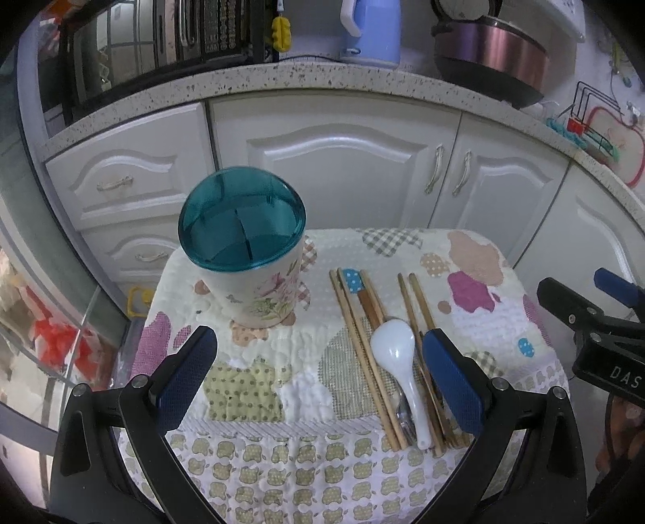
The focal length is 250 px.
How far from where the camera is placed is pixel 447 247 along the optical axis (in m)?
0.379

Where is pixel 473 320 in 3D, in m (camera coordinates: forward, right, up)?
(0.282, 0.208, -0.077)

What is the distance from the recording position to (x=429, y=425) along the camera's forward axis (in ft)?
0.632

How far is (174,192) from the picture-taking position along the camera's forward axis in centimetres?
39.6

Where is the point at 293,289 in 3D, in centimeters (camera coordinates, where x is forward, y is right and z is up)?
(25.9, -2.6, -2.7)

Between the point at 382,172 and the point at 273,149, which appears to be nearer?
the point at 273,149

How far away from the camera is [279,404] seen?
21.3cm

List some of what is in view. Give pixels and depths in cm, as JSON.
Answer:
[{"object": "white ceramic spoon", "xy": [396, 363], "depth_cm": 22.2}, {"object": "teal divided lid", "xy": [242, 226], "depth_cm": 26.1}, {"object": "floral utensil holder", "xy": [259, 282], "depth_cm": 20.2}]

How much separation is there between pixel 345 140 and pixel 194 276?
322mm

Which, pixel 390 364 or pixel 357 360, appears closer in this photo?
pixel 390 364

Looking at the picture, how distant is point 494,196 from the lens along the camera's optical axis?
47.1cm

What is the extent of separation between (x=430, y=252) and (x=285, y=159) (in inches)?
11.34

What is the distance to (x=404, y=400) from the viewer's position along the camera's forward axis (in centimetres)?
21.6

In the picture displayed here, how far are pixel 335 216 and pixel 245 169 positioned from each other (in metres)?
0.279

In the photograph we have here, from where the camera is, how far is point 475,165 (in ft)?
1.356

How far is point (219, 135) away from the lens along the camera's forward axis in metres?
0.350

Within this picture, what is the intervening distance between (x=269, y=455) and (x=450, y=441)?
179mm

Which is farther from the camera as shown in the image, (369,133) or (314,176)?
(314,176)
